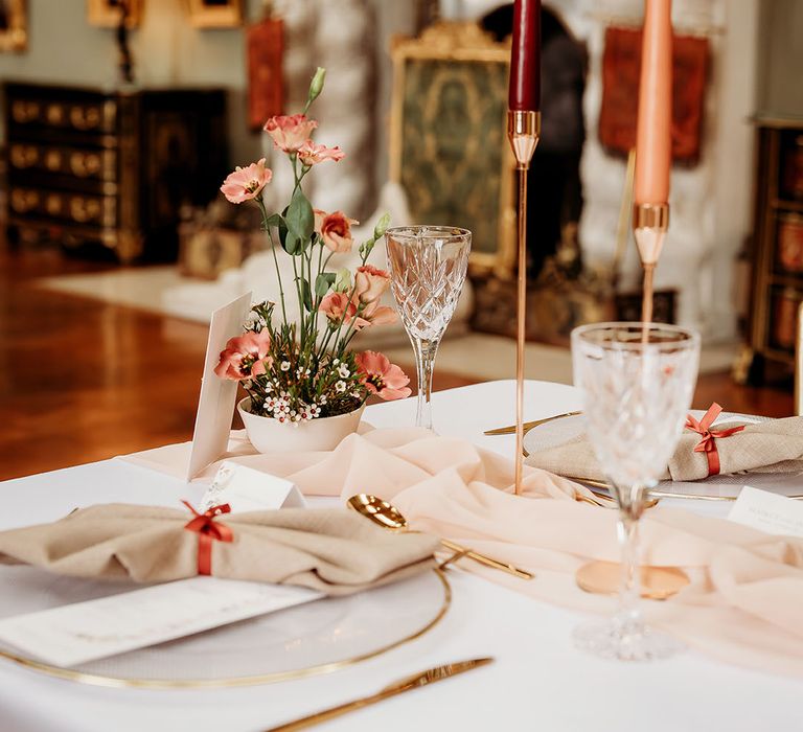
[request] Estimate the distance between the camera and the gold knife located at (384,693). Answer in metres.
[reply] 1.14 m
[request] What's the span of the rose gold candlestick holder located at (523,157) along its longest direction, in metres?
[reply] 0.27 m
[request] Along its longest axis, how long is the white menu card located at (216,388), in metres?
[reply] 0.14 m
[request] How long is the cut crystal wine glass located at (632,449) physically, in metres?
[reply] 0.19 m
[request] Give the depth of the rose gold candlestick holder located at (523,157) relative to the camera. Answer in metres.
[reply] 1.41 m
